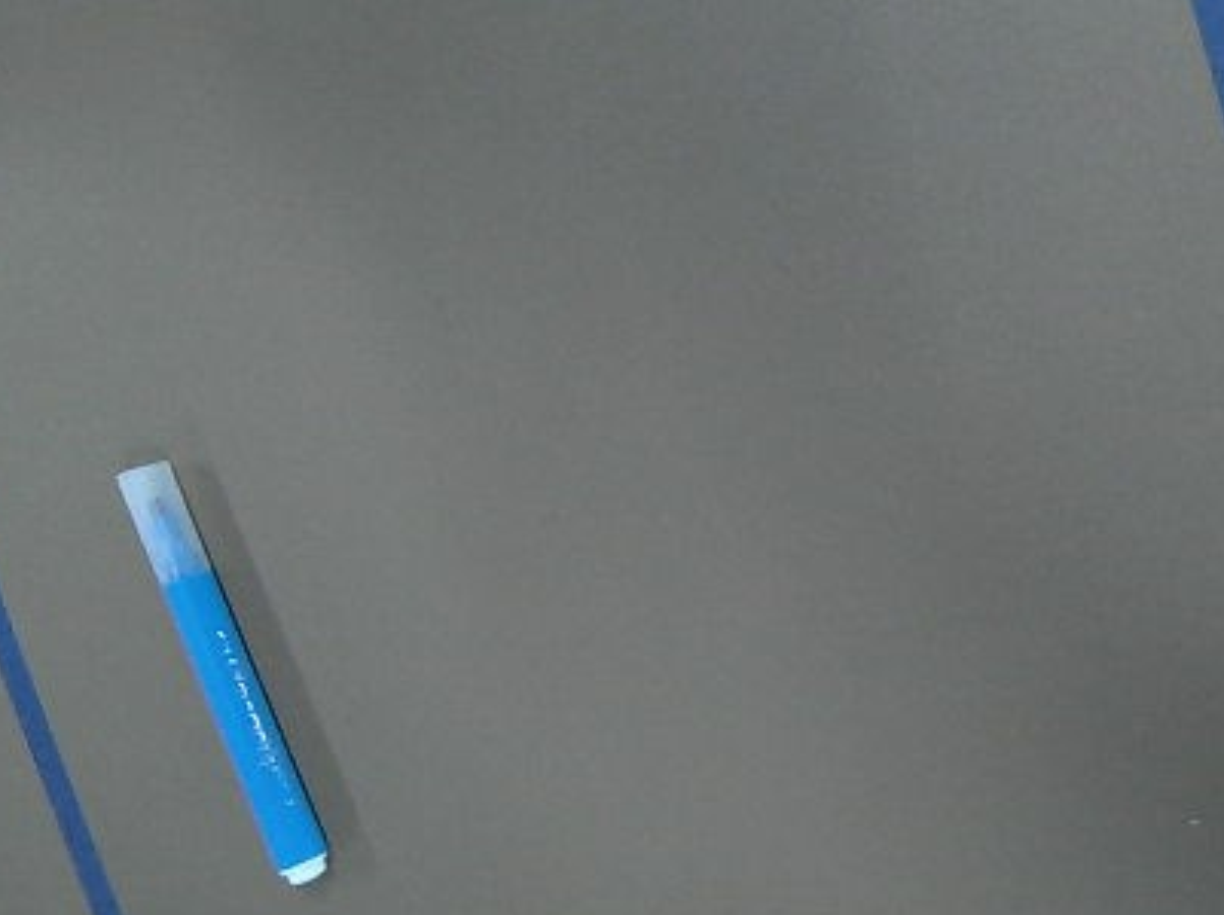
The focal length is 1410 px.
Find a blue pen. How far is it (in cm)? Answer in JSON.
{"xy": [291, 834], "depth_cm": 42.3}
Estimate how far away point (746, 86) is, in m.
0.375
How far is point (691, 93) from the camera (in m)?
0.378
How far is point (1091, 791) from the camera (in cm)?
38.1
